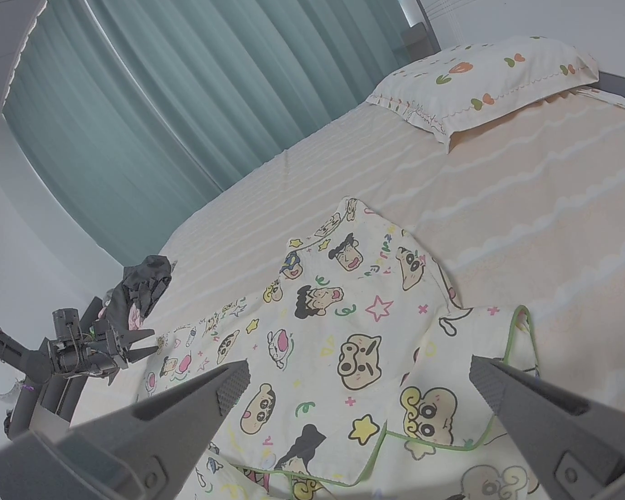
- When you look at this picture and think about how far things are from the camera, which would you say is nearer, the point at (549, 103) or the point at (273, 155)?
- the point at (549, 103)
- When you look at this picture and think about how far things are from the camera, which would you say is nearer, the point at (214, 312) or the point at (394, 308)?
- the point at (394, 308)
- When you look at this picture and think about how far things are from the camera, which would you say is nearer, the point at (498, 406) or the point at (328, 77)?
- the point at (498, 406)
